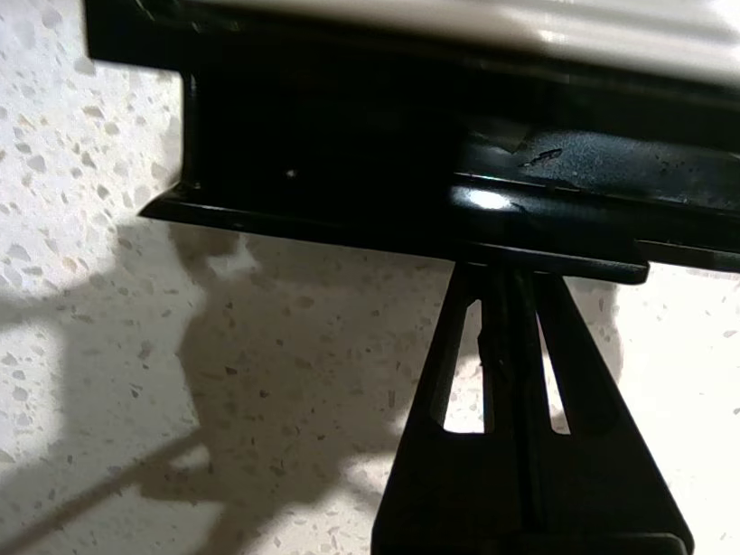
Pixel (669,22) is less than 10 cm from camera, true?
Yes
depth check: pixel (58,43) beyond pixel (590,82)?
Yes
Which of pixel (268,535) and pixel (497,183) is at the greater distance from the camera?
pixel (268,535)
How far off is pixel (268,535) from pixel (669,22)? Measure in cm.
18.8
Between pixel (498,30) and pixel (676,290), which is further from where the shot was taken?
pixel (676,290)
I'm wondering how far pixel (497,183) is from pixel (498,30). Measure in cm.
5.7
